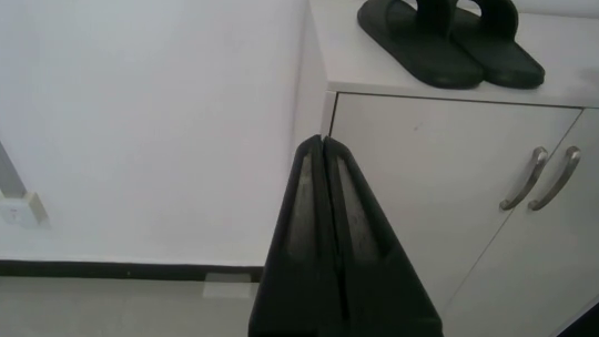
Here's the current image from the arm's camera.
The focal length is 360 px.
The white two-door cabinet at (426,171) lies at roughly 11.7 inches from the camera.
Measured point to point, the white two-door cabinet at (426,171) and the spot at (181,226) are 18.3 inches apart.
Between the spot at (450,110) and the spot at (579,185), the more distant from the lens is the spot at (579,185).
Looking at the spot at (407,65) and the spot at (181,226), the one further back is the spot at (181,226).
